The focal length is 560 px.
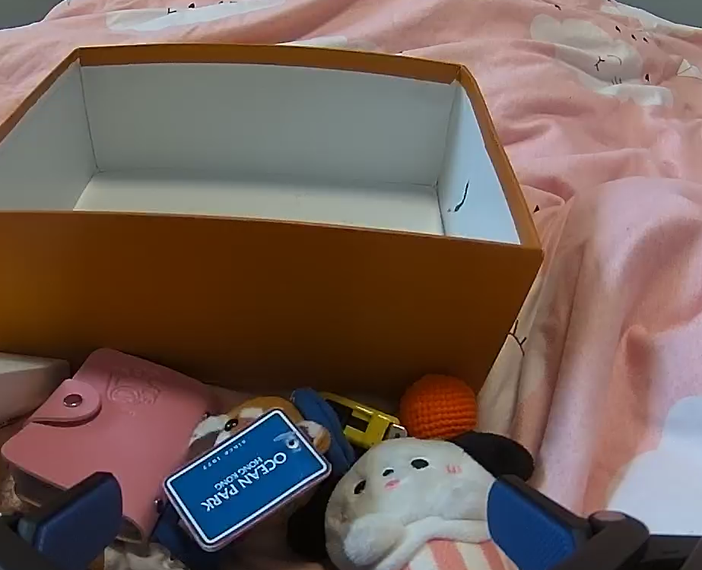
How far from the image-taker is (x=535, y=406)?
0.30 m

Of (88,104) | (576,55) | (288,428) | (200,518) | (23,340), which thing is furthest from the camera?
(576,55)

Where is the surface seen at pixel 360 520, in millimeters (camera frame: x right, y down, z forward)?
(5, 95, 216)

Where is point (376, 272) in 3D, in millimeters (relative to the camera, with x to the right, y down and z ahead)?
(12, -6, 260)

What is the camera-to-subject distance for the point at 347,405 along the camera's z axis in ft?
0.94

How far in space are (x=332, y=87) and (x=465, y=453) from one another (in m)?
0.29

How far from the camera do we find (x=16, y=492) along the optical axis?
197 mm

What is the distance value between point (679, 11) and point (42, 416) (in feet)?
7.56

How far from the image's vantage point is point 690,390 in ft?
0.79

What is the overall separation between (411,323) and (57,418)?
0.579 feet

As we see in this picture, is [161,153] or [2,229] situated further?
[161,153]

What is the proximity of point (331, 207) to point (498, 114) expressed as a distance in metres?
0.20

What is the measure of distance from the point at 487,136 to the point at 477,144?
2.0 centimetres

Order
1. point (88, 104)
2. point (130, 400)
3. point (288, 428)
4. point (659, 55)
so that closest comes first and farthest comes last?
point (288, 428) < point (130, 400) < point (88, 104) < point (659, 55)

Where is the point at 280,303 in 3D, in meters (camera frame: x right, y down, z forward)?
(-0.034, 0.009, 0.277)

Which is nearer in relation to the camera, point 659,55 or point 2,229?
point 2,229

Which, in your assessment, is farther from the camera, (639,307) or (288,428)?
(639,307)

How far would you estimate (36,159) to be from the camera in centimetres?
34.7

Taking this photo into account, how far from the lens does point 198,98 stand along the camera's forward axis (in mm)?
421

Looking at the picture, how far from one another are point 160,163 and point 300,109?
132 millimetres

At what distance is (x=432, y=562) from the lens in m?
0.20

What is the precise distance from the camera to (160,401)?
0.27 metres

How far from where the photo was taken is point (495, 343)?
11.45 inches
